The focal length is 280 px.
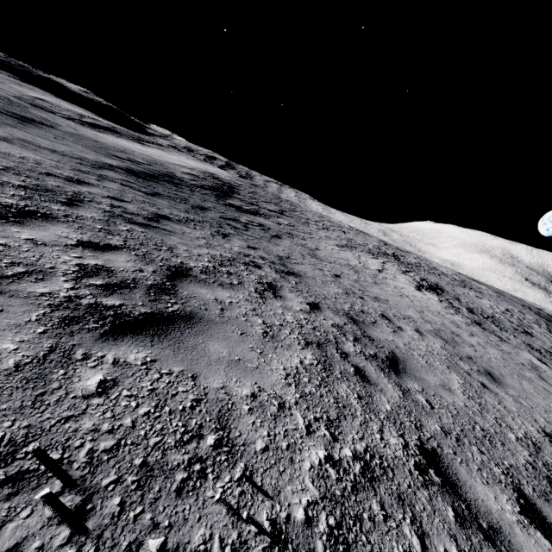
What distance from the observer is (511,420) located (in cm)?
484

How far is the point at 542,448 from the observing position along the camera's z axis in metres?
4.29

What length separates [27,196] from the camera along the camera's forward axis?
4.48 m

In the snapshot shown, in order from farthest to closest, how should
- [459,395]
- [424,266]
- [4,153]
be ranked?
1. [424,266]
2. [4,153]
3. [459,395]

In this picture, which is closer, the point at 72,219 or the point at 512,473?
the point at 512,473

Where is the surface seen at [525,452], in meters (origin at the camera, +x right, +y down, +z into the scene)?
(3.55, 2.51, 3.93)

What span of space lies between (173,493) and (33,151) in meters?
10.8

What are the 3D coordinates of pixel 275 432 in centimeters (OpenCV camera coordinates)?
(0, 121, 213)

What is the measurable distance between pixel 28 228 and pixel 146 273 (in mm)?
1459

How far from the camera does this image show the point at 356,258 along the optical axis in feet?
66.0

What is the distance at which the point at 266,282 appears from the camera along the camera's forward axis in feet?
20.2

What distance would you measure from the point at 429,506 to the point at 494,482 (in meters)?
1.34

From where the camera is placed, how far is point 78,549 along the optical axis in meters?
1.09

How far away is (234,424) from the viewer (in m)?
2.02

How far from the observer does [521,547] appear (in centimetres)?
219

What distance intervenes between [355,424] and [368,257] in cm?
2186

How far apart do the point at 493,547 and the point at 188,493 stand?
2343 millimetres

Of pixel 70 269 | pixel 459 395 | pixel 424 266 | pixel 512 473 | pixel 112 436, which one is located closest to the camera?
pixel 112 436

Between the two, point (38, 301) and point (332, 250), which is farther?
point (332, 250)

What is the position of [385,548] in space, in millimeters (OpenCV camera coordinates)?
(665, 1652, 1670)

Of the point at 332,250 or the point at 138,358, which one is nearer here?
the point at 138,358

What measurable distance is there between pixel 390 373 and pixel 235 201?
17067 millimetres

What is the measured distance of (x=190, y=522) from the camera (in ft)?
4.42
